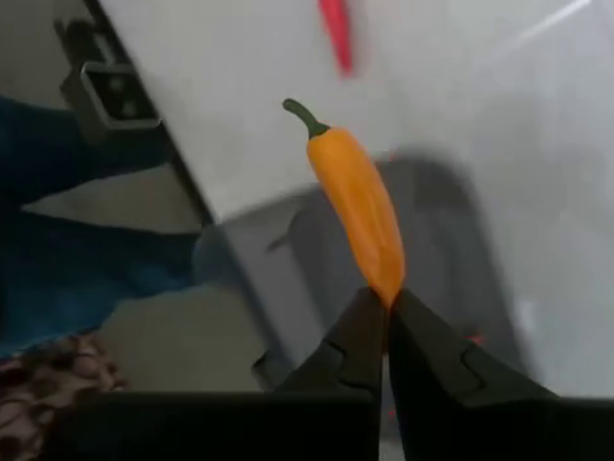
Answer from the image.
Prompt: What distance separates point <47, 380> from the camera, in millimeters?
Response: approximately 1513mm

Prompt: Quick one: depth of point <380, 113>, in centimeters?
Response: approximately 24.3cm

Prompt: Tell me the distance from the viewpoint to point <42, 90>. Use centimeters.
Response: approximately 153.5cm

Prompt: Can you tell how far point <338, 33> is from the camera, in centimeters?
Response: approximately 23.3cm

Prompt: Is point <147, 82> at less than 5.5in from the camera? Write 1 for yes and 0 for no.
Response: 0

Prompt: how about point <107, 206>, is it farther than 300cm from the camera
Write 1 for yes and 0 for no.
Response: 0

